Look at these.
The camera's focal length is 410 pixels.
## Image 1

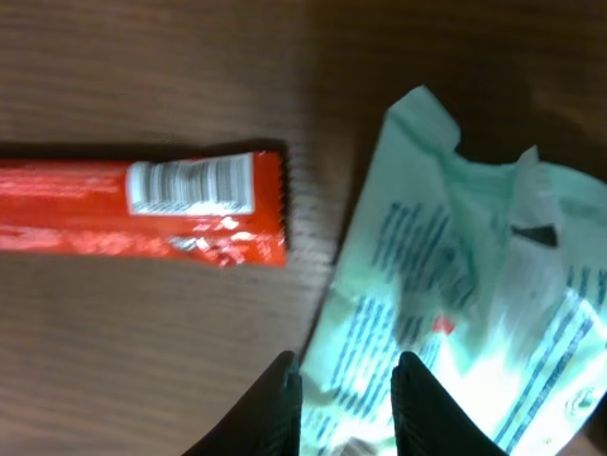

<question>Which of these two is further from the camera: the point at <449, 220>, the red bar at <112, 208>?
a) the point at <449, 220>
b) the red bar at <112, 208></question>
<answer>b</answer>
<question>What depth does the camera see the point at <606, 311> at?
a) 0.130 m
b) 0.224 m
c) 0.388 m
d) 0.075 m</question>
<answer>d</answer>
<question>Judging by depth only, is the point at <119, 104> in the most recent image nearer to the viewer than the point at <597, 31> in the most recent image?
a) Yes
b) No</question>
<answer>b</answer>
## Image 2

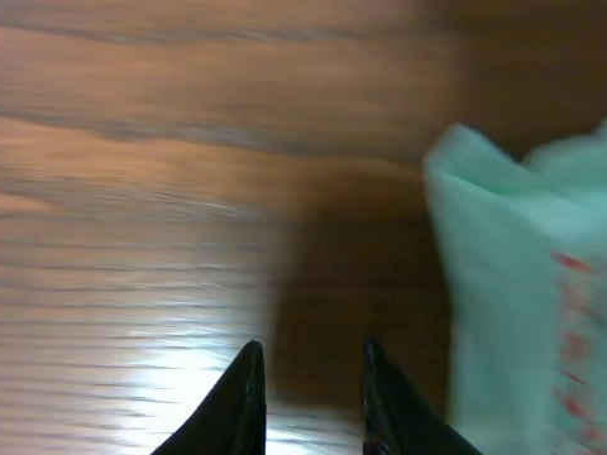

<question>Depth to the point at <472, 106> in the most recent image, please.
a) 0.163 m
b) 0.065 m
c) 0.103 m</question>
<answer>c</answer>
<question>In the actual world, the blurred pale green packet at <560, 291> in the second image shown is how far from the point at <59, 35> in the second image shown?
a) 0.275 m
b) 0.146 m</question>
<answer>b</answer>
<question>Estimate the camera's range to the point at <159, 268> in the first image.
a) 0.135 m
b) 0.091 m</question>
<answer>a</answer>
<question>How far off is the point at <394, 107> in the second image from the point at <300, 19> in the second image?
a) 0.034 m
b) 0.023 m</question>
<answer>a</answer>
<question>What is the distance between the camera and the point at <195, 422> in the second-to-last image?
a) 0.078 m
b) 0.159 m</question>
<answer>b</answer>
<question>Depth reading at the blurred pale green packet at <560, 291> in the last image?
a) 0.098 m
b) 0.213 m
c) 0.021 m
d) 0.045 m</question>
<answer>a</answer>
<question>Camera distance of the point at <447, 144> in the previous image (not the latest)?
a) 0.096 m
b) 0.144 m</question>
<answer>a</answer>
